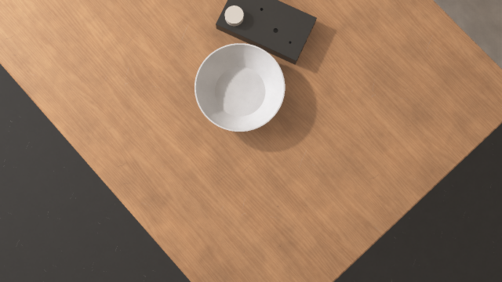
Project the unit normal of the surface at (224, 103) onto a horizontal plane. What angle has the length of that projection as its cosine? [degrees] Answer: 90°
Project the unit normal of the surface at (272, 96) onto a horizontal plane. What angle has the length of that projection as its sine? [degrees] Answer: 45°
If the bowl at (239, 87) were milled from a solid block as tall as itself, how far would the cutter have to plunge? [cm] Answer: 3 cm
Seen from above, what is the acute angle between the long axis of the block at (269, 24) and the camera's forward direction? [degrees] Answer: 65°
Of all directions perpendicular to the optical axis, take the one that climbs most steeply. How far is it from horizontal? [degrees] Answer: 8°
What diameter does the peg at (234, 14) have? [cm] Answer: 3 cm
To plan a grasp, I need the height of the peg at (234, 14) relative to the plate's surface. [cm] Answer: 1 cm
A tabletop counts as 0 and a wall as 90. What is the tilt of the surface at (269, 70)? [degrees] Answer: 47°
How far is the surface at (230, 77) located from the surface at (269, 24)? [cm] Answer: 10 cm
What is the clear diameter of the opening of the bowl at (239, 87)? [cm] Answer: 13 cm
